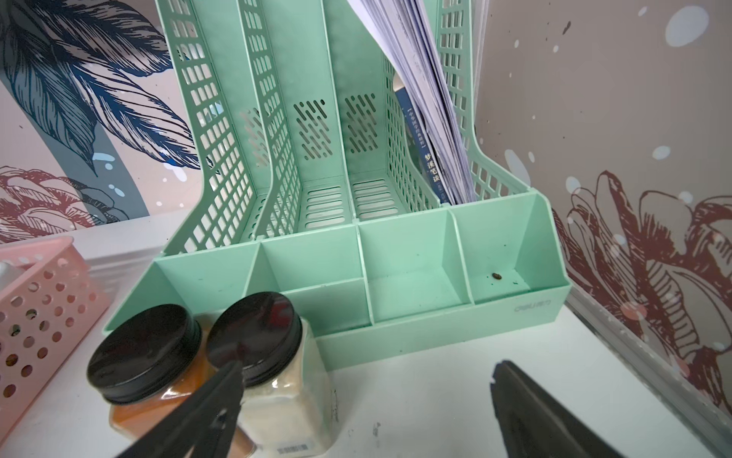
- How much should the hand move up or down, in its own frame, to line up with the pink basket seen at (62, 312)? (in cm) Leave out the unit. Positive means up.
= -8.1
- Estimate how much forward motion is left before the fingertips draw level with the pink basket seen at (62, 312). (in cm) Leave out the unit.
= 11.1
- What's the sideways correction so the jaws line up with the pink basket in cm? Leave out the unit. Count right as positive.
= -27.7
